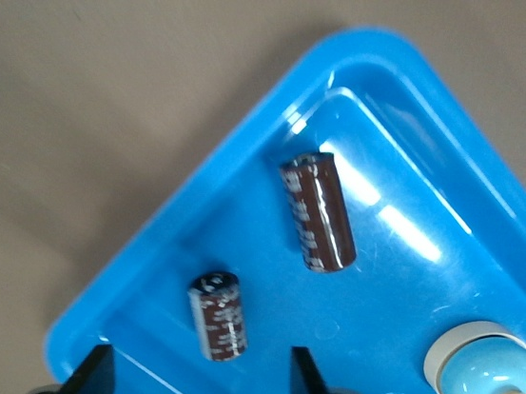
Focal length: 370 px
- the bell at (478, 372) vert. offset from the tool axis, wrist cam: down: 1.2 in
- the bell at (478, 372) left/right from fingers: right: 6.6 in
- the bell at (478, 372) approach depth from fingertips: 2.3 in
